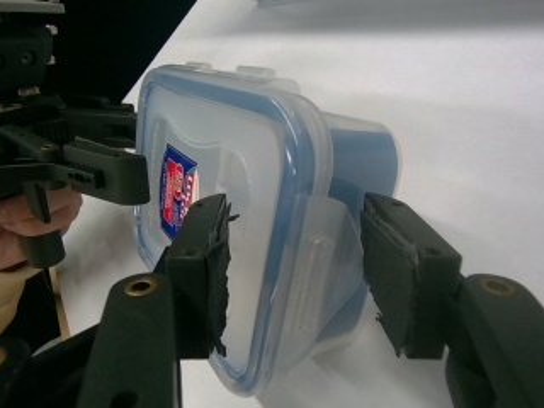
How far from the camera would you say the container seen at (260, 211) is in centimetres?
9.5 cm

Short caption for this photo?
Gripper around a plastic food container

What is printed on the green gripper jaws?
The gripper jaws are black, not green, and no print is visible on them.

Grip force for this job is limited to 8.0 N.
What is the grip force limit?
The grip force limit is 8.0 N.

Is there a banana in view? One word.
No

What distance separates the container seen at (260, 211) from point (487, 266) in centimetres?
8.3 cm

How far does point (118, 147) lie from the point of view of this shot in centimetres?
22.4 cm

